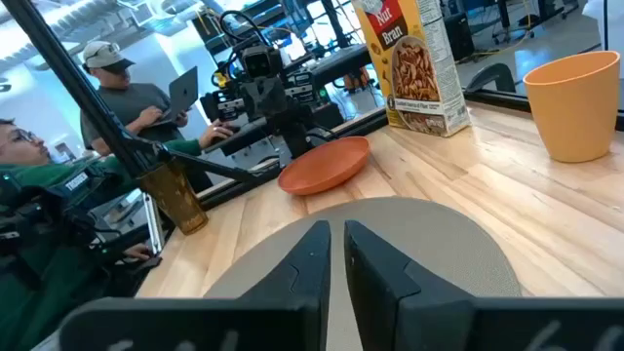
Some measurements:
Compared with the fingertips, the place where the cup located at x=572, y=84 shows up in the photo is higher.
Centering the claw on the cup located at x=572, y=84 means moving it 24.2 cm right and 3.4 cm up.
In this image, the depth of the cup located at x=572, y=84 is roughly 29.8 cm.
